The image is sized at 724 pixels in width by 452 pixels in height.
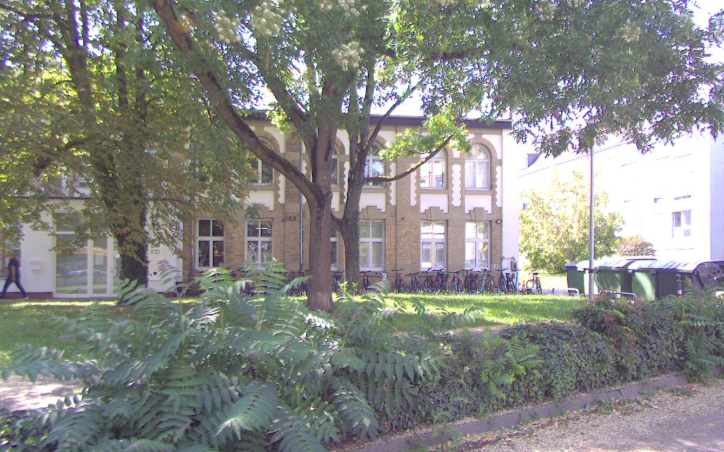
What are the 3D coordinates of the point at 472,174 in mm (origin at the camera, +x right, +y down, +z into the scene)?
(5176, -2296, 25231)

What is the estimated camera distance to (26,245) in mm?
20210

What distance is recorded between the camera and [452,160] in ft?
81.4

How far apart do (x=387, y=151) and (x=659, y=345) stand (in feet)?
50.3

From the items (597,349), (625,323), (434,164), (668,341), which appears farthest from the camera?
(434,164)

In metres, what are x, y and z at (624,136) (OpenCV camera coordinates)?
(4.05, -1.32, 8.34)

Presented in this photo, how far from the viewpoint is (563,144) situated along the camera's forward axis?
31.6 feet

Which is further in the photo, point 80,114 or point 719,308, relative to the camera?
point 80,114

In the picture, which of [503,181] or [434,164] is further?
[434,164]

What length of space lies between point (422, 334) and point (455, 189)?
67.4 feet

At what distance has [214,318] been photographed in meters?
3.33

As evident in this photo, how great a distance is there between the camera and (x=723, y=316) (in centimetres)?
726

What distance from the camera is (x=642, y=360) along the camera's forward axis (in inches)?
241

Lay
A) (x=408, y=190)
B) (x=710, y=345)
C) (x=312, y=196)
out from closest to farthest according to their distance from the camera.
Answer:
1. (x=710, y=345)
2. (x=312, y=196)
3. (x=408, y=190)

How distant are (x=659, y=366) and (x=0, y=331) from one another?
932 centimetres

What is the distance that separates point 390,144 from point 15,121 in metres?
13.4

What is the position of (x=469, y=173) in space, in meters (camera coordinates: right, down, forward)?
(5.07, -2.38, 25.31)

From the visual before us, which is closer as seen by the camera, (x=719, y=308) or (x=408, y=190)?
(x=719, y=308)

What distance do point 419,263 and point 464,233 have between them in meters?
2.58

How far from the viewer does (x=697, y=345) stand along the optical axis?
6418 millimetres

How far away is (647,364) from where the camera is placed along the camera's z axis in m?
6.12

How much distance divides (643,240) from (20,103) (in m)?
46.0

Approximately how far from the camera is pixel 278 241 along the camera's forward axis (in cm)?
2345
